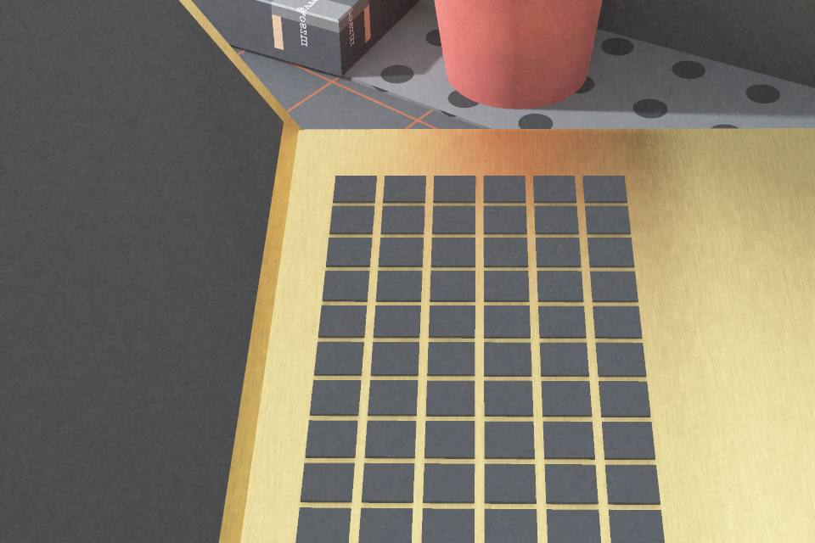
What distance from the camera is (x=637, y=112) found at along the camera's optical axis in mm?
704

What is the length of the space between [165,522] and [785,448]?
7.77 inches

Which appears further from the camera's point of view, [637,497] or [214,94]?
[214,94]

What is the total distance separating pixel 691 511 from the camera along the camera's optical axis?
51.9cm

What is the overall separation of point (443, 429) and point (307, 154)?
16.2cm

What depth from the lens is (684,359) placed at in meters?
0.571

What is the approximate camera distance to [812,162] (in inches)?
25.75

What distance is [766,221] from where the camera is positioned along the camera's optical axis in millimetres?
627

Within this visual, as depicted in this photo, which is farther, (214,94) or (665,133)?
(665,133)

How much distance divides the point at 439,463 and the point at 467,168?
15.8 centimetres

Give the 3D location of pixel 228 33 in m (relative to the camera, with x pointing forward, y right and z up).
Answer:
(0.747, -0.079, 0.105)

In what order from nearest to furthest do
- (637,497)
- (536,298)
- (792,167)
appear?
(637,497) < (536,298) < (792,167)

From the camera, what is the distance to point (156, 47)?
604 mm

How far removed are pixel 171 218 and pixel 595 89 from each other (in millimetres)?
230

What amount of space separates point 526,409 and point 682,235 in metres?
0.109

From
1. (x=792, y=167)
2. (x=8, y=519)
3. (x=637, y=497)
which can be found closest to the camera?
(x=8, y=519)

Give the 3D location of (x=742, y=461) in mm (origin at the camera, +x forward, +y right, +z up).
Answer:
(534, 105, -60)

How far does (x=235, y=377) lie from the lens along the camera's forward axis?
552 mm

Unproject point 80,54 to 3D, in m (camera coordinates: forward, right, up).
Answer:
(0.555, -0.107, 0.071)

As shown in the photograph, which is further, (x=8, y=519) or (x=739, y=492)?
(x=739, y=492)

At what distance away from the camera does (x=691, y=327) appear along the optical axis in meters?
0.583

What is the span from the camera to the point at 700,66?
0.729m

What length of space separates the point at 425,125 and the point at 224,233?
14.4cm
